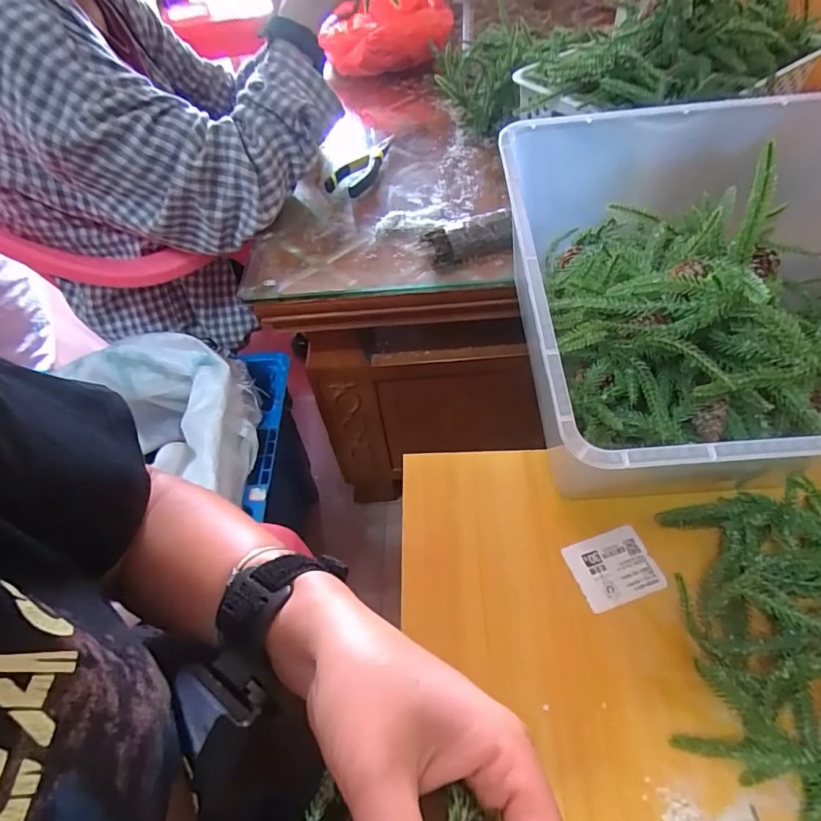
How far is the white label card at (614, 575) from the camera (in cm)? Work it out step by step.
Edges: (576, 583), (649, 554)
Physical size parallel to the image plane: about 5.6 cm
Apparent size = sqrt((649 - 576)^2 + (583 - 554)^2) = 79 px
Focal length: about 480 px
Distance = focal length * physical size / apparent size = 480 * 5.6 / 79 = 34.0 cm
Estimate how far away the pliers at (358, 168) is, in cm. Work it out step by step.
Edges: (323, 183), (393, 141)
Physical size parallel to the image plane: about 10.8 cm
Apparent size = sqrt((393 - 323)^2 + (183 - 141)^2) = 82 px
Distance = focal length * physical size / apparent size = 480 * 10.8 / 82 = 63.2 cm
